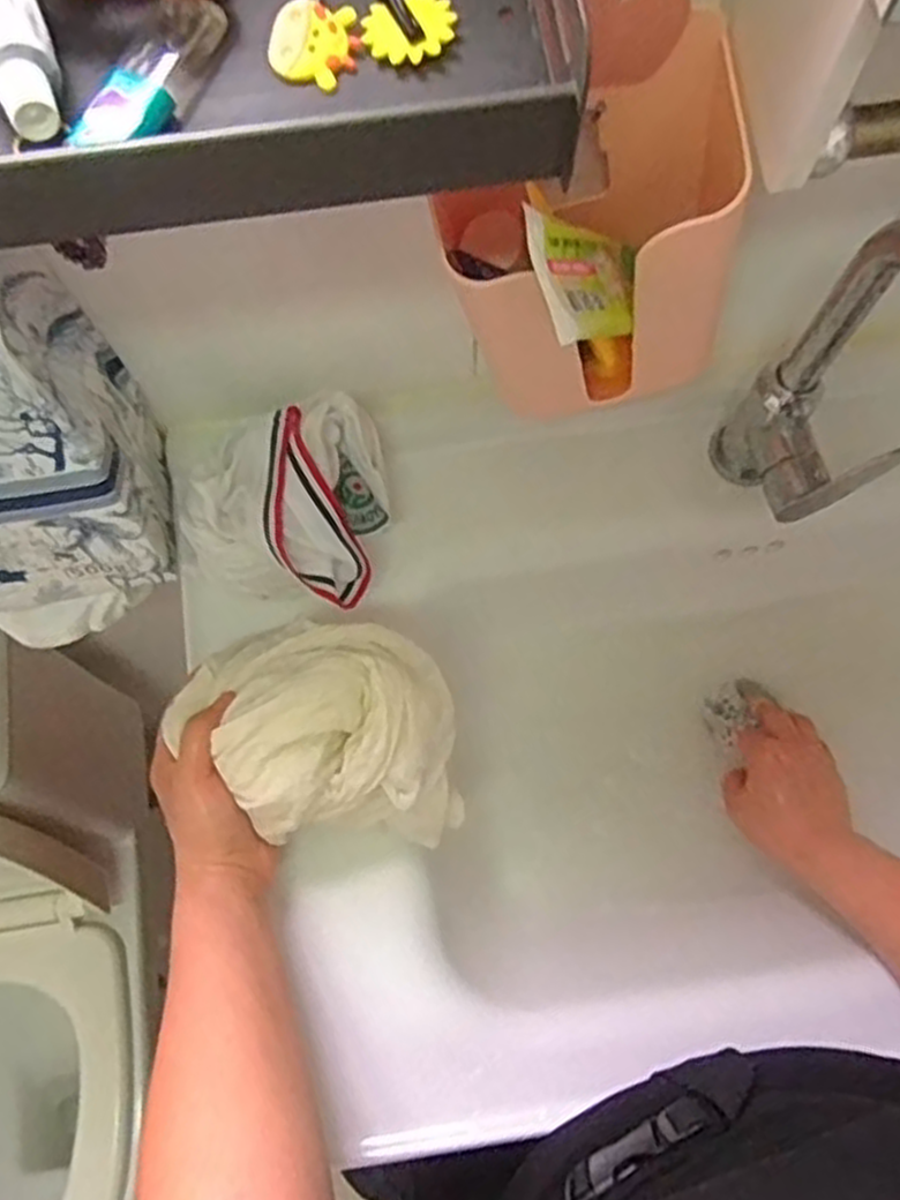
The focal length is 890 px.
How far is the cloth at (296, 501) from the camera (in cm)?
56.7
